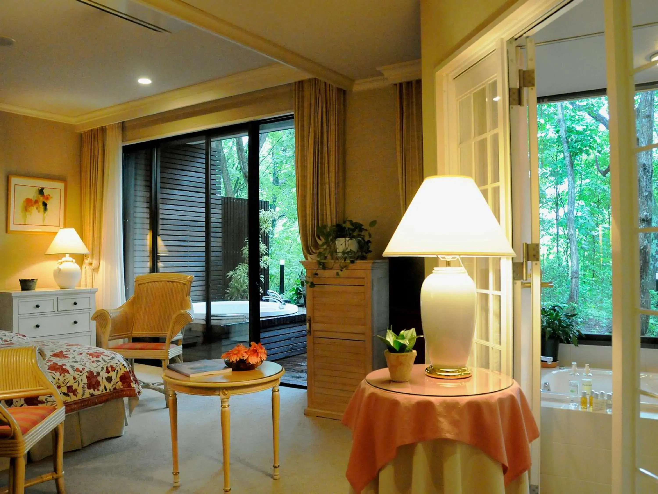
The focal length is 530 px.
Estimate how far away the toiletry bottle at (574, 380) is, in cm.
354.9
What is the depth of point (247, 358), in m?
2.689
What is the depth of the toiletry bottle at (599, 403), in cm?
267.0
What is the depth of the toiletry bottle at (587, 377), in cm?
329.9
